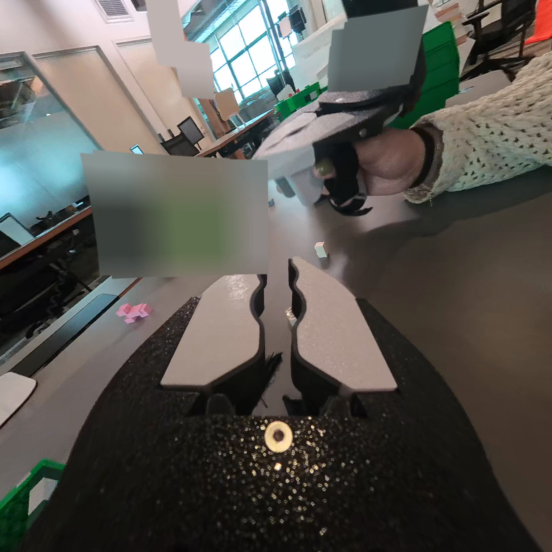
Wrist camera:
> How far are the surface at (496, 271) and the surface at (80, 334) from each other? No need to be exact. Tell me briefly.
My estimate is 0.6 meters.
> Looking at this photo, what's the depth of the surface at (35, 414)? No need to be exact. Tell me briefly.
Roughly 0.3 meters.
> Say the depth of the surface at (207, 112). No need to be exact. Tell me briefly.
The surface at (207, 112) sits about 3.3 meters away.
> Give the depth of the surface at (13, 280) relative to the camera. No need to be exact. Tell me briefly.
That's 1.2 meters.
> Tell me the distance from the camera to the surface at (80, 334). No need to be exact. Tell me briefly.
Roughly 0.4 meters from the viewpoint.
